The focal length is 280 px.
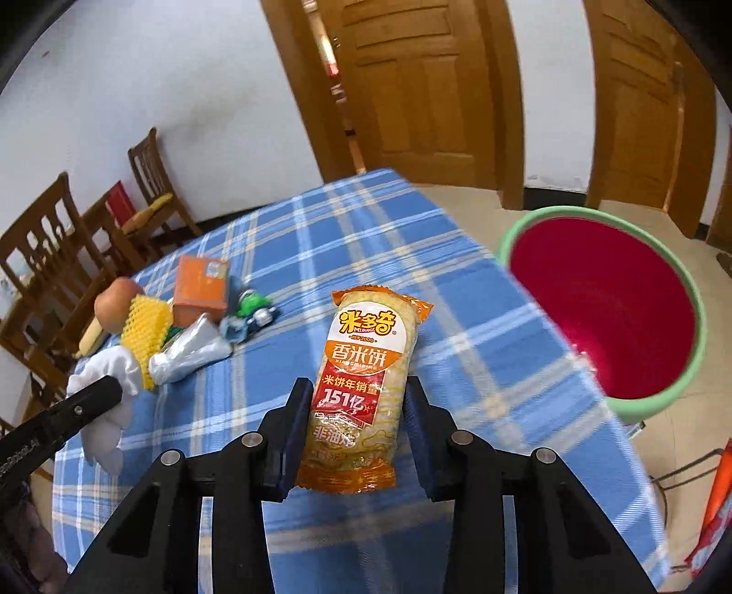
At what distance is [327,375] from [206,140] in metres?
1.706

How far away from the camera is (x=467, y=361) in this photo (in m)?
0.158

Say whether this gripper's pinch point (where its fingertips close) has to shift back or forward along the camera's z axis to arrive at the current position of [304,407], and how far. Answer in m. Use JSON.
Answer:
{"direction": "back", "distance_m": 0.031}

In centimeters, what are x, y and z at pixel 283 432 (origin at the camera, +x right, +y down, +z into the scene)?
(-2.4, 3.8, 8.2)

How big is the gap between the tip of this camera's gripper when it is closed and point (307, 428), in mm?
36

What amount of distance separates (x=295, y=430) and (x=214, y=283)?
6.00 inches

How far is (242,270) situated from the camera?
0.283 meters

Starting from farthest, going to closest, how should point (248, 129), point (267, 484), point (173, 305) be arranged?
point (248, 129)
point (173, 305)
point (267, 484)

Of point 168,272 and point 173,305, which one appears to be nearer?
point 173,305

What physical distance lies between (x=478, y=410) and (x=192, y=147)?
1837 millimetres

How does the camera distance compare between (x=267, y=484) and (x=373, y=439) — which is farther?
(x=373, y=439)

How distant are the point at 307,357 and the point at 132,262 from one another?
4.560ft

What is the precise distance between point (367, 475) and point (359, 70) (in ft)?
5.414

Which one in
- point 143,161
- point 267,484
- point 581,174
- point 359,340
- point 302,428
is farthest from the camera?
point 143,161

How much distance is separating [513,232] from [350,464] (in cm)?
25.6

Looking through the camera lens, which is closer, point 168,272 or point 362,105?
point 168,272

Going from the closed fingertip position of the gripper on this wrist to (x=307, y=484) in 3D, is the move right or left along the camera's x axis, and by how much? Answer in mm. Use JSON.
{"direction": "left", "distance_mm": 21}

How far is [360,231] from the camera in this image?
27.7 centimetres

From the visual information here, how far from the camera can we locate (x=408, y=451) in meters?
0.131

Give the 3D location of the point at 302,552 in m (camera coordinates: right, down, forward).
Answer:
(-0.029, 0.122, 0.104)

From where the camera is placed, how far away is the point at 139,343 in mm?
194

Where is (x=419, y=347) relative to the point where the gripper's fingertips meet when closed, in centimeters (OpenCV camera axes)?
(3.6, -1.5, 4.3)

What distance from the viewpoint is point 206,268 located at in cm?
19.6

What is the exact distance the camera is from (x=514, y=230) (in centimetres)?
24.5

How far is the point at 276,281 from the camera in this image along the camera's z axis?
25.3 centimetres

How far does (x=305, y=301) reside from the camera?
0.223m

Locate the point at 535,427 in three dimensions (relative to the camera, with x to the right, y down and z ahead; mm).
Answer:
(93, 61, 120)
